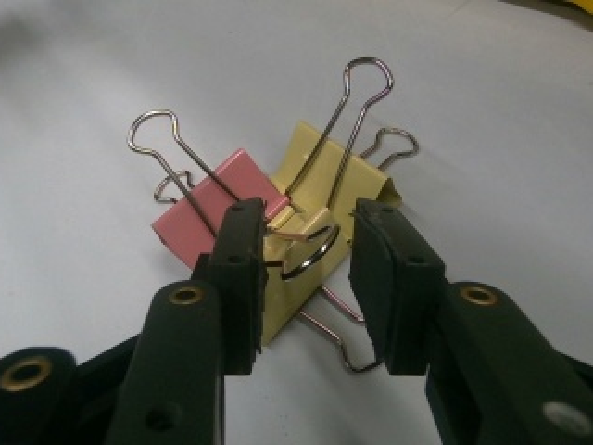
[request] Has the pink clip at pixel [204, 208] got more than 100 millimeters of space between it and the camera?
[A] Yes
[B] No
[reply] [A]
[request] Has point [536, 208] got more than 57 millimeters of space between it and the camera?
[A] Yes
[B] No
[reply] [A]
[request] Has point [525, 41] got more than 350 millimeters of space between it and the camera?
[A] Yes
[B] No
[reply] [B]
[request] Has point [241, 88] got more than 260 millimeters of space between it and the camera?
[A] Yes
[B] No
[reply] [B]
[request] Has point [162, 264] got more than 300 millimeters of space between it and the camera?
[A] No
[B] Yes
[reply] [A]
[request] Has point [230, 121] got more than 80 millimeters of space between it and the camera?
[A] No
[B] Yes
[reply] [B]
